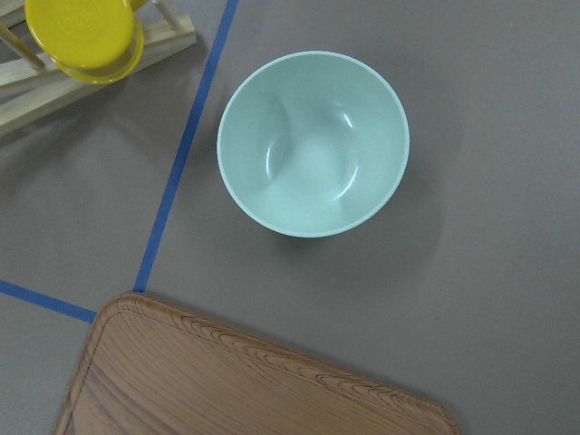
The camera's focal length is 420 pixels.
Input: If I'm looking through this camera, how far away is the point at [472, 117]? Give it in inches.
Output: 13.4
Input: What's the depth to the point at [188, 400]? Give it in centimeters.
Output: 32.2
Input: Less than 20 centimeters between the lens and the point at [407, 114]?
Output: no
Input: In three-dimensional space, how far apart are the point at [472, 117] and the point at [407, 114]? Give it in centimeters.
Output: 5.2
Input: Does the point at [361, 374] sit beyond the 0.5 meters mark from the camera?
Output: no
